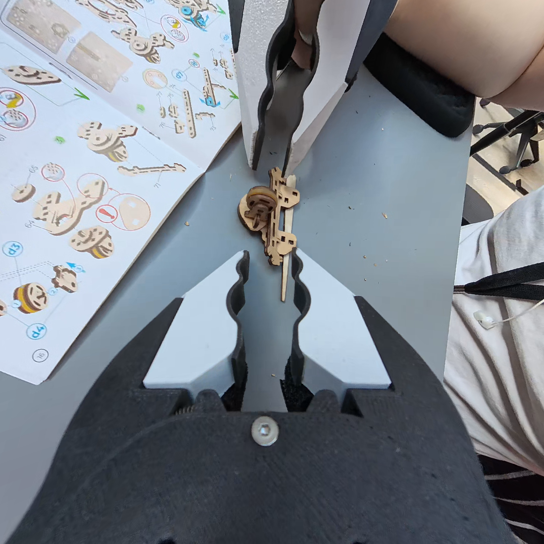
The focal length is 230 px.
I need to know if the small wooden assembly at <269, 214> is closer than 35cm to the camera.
yes
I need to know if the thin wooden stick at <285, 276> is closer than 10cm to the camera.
no
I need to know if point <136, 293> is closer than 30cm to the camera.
yes
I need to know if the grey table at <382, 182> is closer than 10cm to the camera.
no
